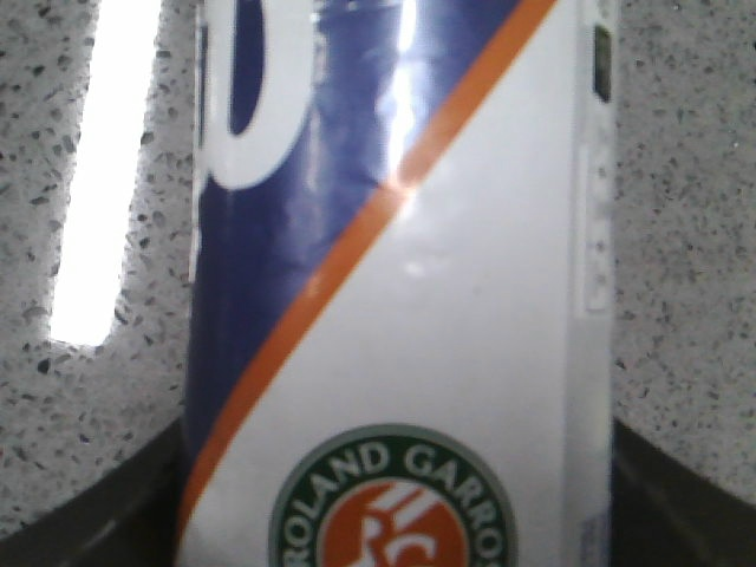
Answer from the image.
what in-plane offset gets the end effector aligned with the can at (402, 297) in the wrist cam view
A: 0 cm right and 5 cm up
B: 0 cm right and 5 cm down
A
